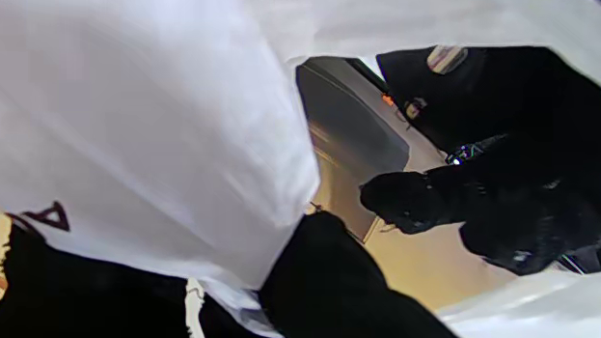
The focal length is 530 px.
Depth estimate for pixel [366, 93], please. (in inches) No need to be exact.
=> Estimated at 40 inches.
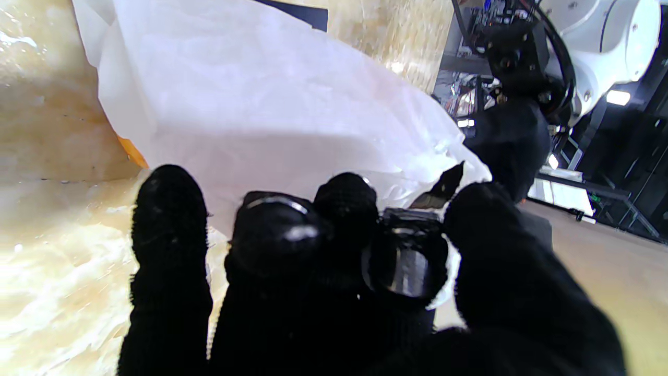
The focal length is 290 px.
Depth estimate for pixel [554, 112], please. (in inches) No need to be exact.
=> Estimated at 10 inches.
